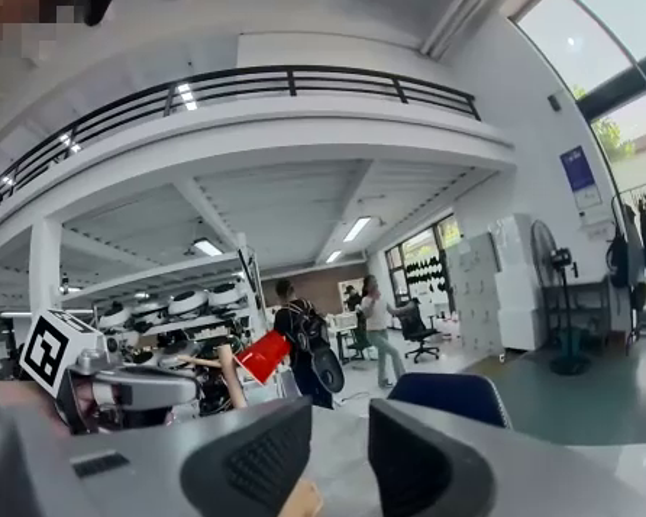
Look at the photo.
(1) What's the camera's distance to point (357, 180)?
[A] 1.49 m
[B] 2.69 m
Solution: [B]
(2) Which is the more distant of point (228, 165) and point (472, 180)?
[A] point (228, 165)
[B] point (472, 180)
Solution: [B]
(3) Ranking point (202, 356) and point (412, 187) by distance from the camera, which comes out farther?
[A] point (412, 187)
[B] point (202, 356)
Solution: [A]
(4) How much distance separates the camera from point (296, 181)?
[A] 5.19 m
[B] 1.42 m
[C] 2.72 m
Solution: [C]
